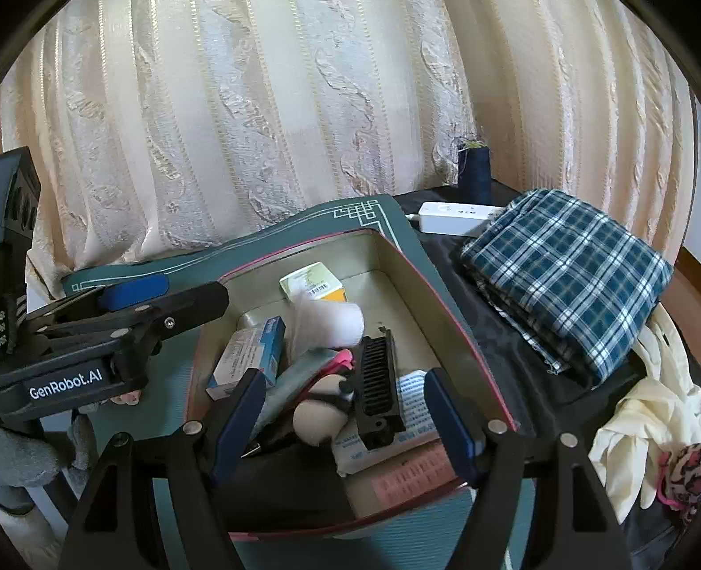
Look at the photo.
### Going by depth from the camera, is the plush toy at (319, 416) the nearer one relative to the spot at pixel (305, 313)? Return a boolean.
true

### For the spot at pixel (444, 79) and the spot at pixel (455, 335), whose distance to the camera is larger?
That would be the spot at pixel (444, 79).

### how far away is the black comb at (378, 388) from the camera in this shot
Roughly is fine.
About 16 centimetres.

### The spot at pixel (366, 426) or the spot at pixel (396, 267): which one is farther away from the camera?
The spot at pixel (396, 267) is further.

